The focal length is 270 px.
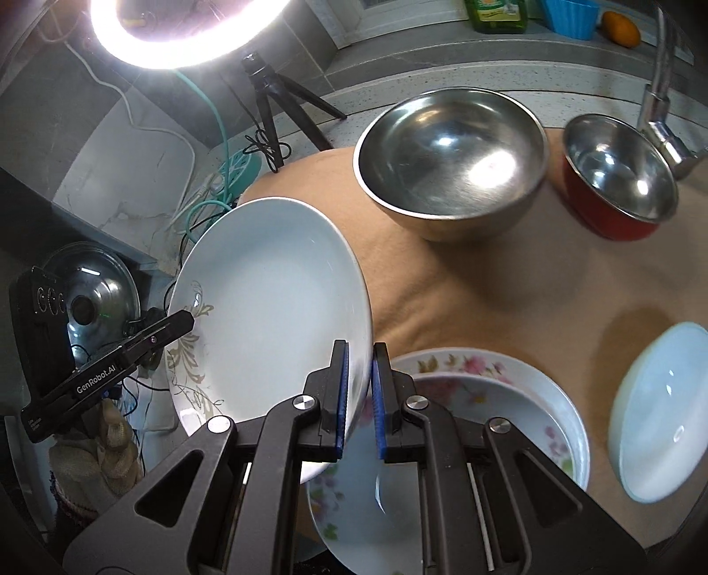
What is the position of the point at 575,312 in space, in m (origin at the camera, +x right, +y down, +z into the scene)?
(0.157, 0.023, 0.145)

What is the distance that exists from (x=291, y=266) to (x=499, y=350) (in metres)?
0.15

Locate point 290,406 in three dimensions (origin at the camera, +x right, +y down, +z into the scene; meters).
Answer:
(-0.019, 0.039, 0.078)

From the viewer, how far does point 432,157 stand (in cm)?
20.7

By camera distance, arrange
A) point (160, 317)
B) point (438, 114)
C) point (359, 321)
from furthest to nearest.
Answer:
point (160, 317) > point (438, 114) > point (359, 321)

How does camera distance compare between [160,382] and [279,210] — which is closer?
[279,210]

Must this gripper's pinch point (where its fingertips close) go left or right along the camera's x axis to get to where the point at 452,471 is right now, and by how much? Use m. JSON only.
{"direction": "right", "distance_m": 0.022}

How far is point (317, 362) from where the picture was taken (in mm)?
145

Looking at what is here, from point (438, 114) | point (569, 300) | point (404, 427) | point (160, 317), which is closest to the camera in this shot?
point (404, 427)

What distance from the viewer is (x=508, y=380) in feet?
0.44

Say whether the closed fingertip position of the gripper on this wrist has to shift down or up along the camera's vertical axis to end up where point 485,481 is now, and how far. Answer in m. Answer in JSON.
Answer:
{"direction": "down", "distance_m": 0.021}

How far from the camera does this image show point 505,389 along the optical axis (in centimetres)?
12.4

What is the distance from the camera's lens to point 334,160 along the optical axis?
0.31m

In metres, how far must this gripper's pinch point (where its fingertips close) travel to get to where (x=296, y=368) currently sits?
0.04

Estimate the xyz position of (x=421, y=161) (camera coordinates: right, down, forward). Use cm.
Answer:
(5.7, -9.8, 20.8)

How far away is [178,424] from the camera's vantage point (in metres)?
0.33

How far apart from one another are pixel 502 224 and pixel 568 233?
0.270 ft

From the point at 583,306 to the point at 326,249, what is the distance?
0.18 m

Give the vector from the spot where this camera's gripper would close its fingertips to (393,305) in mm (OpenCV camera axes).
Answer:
(31, -17, 83)

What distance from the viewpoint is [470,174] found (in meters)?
0.19

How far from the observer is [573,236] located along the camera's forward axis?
0.16 metres

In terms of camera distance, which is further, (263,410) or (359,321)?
(263,410)

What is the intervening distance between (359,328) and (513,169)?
0.521 feet

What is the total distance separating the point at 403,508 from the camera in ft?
0.46

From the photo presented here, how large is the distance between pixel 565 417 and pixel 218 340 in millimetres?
237

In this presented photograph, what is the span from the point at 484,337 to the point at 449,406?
55 mm

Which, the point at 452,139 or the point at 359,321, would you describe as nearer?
the point at 359,321
